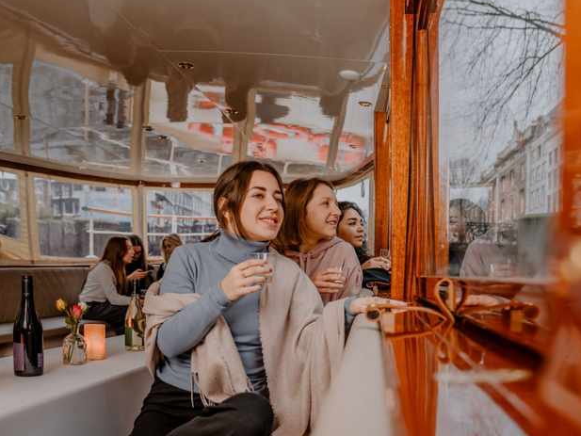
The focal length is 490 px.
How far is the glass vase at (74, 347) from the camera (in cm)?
195.9
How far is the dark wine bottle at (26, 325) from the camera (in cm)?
174.2
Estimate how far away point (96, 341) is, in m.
2.076
